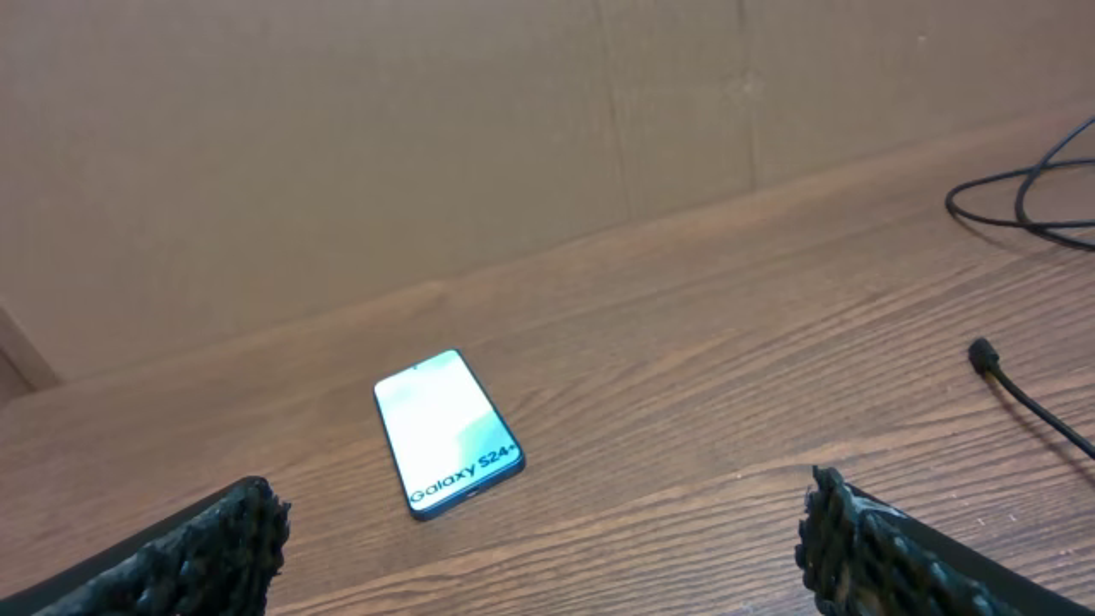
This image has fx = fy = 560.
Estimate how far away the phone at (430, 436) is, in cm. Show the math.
Actual size ≈ 7.4 cm
Edge pixels: (393, 455), (493, 406)
Size in the image = sqrt((493 - 393)^2 + (455 - 406)^2) = 111 px
Distance from the camera = focal length * actual size / size in the image = 560 * 7.4 / 111 = 37.3 cm
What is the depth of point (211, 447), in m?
0.444
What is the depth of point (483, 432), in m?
0.368
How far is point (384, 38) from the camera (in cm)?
52.0
